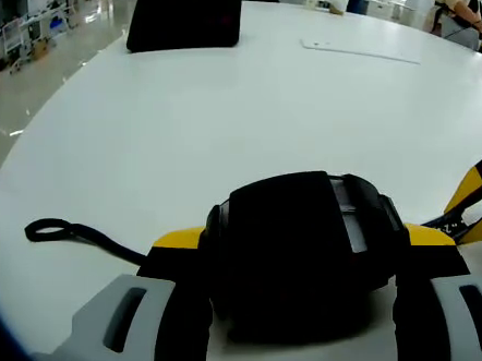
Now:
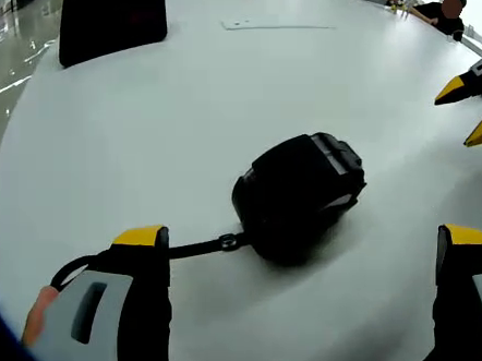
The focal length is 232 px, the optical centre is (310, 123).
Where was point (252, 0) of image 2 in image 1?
[337, 25]
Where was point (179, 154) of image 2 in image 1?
[201, 160]
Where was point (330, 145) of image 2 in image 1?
[362, 198]
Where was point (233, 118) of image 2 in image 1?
[278, 137]
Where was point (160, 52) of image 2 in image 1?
[226, 57]
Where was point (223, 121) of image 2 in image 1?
[264, 138]
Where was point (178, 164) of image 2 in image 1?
[195, 170]
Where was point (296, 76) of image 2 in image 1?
[366, 107]
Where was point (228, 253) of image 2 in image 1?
hidden
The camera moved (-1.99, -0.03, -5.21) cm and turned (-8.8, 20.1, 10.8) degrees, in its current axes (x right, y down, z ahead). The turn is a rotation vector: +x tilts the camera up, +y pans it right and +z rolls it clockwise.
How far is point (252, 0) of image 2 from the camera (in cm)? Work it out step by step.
Same point in image 1: (337, 25)
Lens distortion: too large to triangulate
Depth by eye ≈ 67.4 cm
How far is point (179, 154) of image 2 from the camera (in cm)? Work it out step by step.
Same point in image 1: (201, 160)
Lens distortion: too large to triangulate
Depth by eye ≈ 19.8 cm
